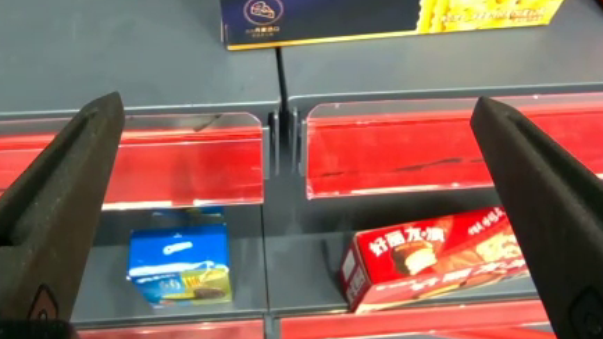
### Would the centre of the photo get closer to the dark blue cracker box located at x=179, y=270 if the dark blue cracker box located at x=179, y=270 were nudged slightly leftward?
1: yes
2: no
2: no

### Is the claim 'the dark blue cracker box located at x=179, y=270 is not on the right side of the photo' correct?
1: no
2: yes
2: yes

